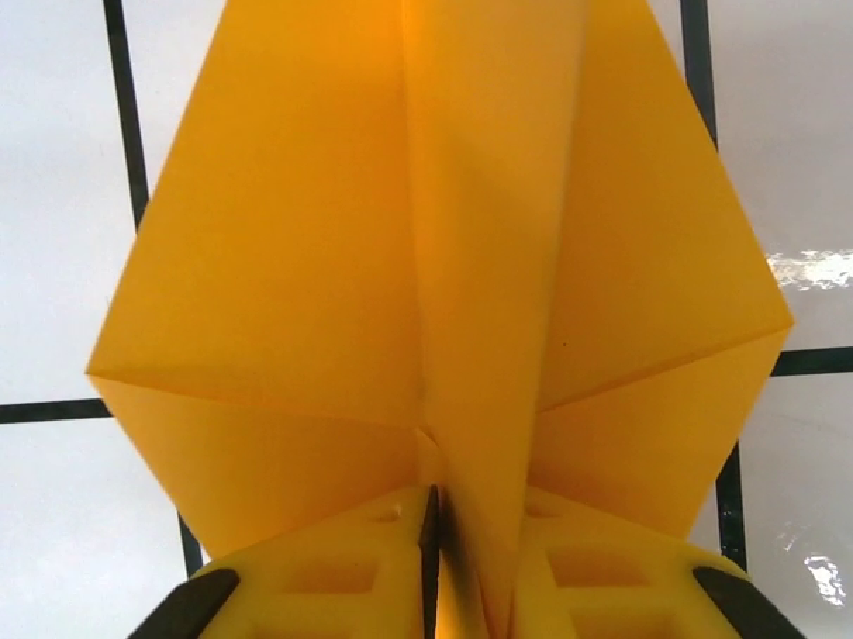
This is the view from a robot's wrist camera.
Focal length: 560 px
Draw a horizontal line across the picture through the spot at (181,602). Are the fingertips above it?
Yes.
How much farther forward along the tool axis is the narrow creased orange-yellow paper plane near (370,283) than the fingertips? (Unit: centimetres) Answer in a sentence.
Moving straight along its axis, the tool tip reaches the level of the narrow creased orange-yellow paper plane near (370,283) after 1.4cm.
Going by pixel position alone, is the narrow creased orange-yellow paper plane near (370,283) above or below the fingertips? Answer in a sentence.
In the shot, the narrow creased orange-yellow paper plane near (370,283) is above the fingertips.
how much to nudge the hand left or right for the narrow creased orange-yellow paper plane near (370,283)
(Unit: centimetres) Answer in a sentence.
Centering the tool tip on the narrow creased orange-yellow paper plane near (370,283) calls for a sideways translation of 1.5cm to the left.
